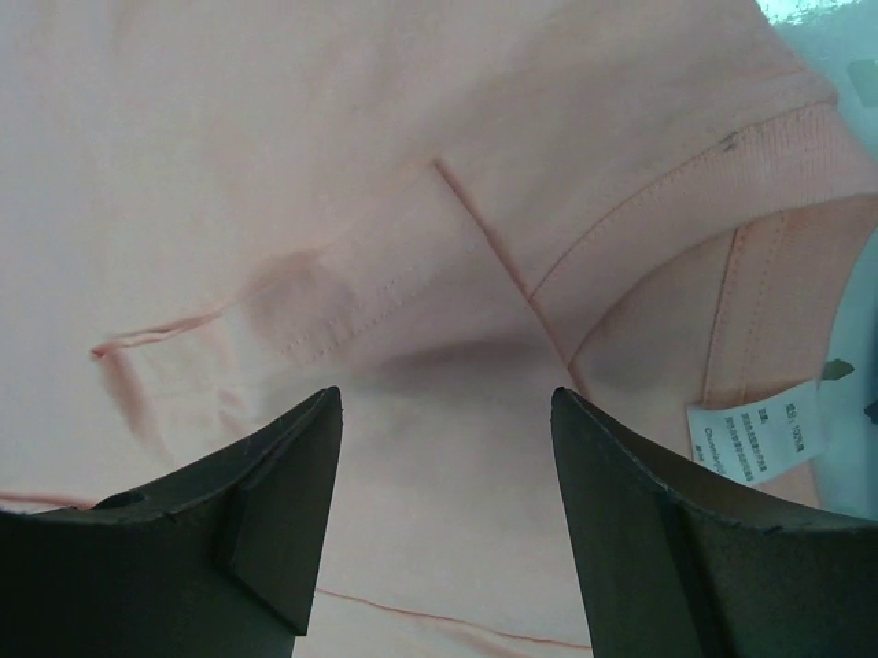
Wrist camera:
Horizontal side of the white label where the fingertips appear: left
To reach the white label, the pink cloth located at (449, 211) would have to move horizontally in the image, toward the right.
The way the white label must go, vertically in the frame, to land at the pink cloth located at (449, 211) is up.
